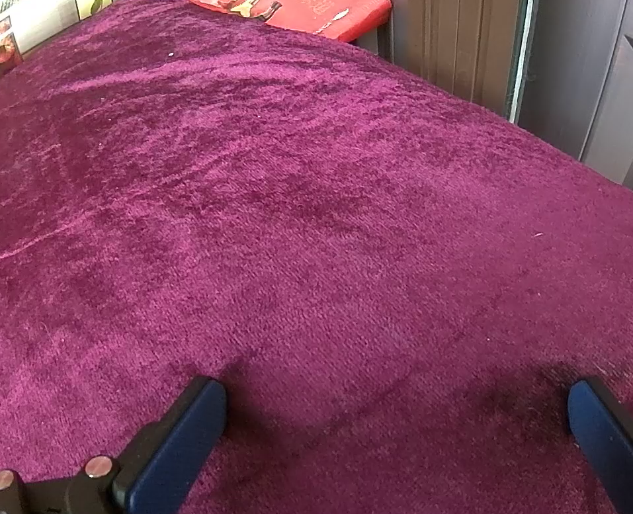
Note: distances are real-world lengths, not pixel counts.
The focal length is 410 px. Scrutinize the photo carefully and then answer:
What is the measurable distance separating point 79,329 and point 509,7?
1.098 ft

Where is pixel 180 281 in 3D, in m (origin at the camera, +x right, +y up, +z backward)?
(-0.049, -0.008, -0.139)

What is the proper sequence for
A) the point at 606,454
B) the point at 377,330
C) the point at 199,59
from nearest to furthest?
the point at 606,454 < the point at 377,330 < the point at 199,59

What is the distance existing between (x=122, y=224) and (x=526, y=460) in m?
0.17

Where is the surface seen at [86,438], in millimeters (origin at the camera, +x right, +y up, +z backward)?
(-79, -58, -108)

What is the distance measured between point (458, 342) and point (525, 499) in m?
0.05

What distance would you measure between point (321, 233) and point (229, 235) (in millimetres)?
35

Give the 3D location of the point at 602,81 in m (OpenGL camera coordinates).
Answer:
(0.284, 0.187, -0.311)

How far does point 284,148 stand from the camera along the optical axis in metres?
0.17

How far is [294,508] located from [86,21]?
0.62 metres

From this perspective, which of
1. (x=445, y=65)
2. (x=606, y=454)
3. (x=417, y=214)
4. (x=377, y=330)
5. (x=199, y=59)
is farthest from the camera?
(x=445, y=65)

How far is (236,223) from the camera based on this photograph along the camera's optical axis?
14.9 cm

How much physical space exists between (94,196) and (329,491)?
17.3cm

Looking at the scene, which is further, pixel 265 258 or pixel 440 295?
pixel 265 258

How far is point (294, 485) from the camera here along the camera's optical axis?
9.2cm

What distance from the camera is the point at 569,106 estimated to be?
1.179 feet

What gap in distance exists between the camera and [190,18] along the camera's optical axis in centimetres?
31.2

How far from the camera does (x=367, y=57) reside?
0.22 metres

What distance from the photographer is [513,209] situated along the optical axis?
13.0 centimetres

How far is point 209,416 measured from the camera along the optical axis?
0.324ft

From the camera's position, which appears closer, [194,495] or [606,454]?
[606,454]

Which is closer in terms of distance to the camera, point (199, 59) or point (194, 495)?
point (194, 495)

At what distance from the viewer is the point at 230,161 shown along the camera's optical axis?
17.2cm
